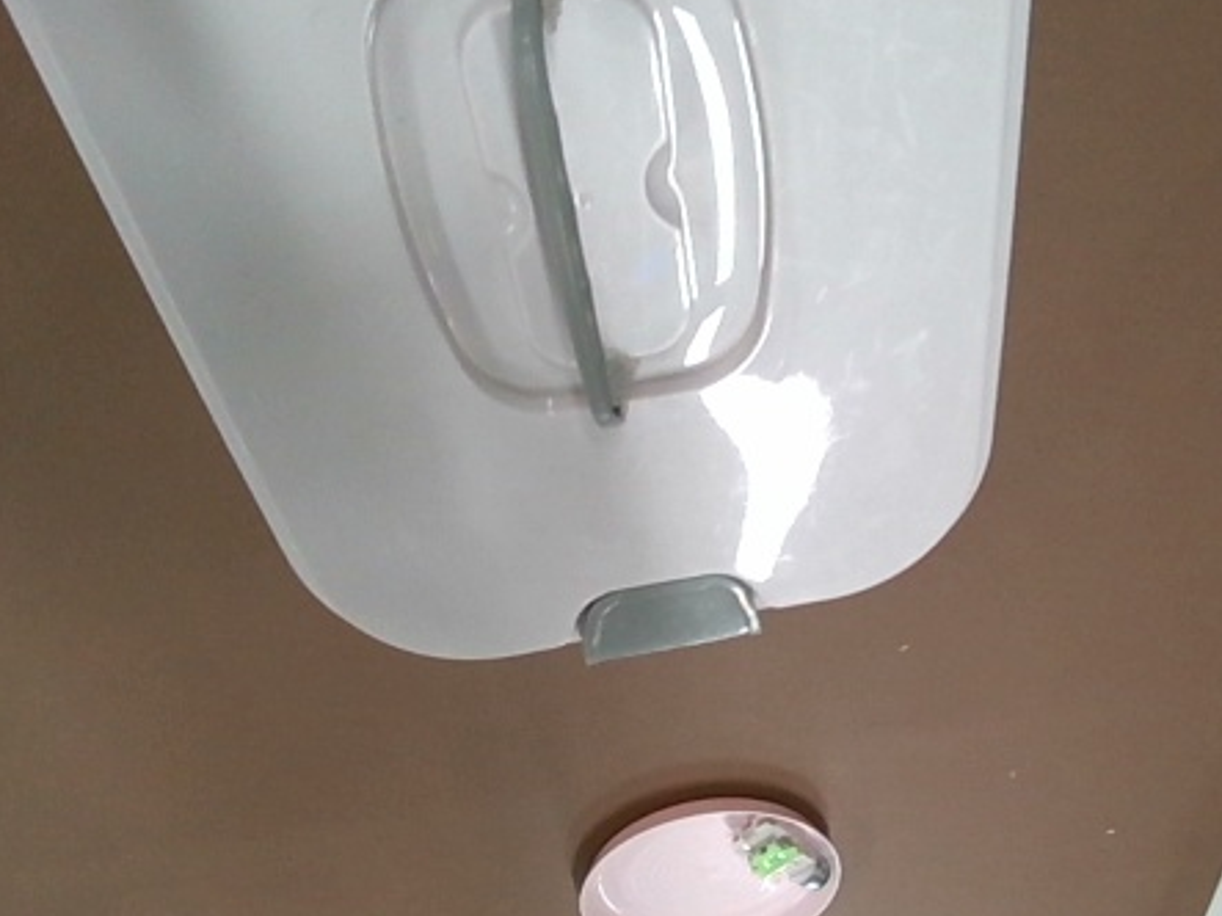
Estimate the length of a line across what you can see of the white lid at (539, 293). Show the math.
Physical size ~ 23.7 cm
Endpoints: (150, 293), (1005, 293)
Size in pixels = 1005 - 150 = 855 px
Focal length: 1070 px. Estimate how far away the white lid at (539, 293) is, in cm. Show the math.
Distance from the camera = focal length * physical size / size in pixels = 1070 * 23.7 / 855 = 29.7 cm
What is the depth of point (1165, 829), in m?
0.826
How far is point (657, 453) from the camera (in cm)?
33.8
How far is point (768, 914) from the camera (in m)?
0.795
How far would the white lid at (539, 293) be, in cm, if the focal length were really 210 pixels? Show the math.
Distance from the camera = focal length * physical size / size in pixels = 210 * 23.7 / 855 = 5.8 cm
